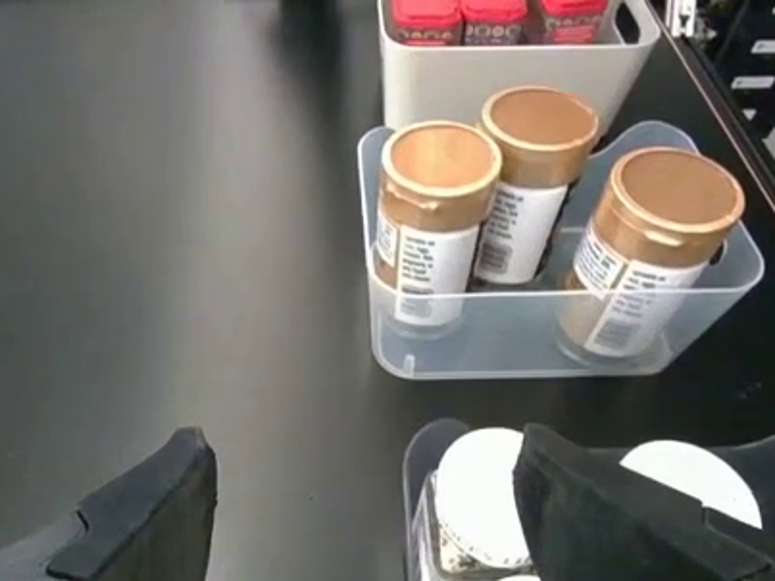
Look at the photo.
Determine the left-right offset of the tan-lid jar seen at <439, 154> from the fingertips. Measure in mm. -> 55mm to the right, roughly.
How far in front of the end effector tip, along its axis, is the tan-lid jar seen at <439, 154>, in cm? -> The tan-lid jar seen at <439, 154> is 22.6cm ahead.
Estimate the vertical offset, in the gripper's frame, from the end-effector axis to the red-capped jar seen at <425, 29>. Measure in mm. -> Shift 123mm up.
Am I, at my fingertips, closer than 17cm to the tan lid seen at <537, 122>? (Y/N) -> N
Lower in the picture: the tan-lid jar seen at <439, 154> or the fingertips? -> In the picture, the fingertips appear lower than the tan-lid jar seen at <439, 154>.
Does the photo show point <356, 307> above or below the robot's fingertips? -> In the photo, point <356, 307> is above the robot's fingertips.
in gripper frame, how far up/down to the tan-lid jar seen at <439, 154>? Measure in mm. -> You'd move 43mm up.
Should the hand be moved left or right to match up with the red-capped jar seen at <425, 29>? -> Right.
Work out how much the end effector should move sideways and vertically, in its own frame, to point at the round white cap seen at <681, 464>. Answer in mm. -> Shift 116mm to the right and 51mm down.
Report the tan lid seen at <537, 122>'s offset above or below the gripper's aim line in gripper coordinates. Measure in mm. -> It's 58mm up.
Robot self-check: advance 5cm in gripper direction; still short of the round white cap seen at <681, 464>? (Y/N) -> Y
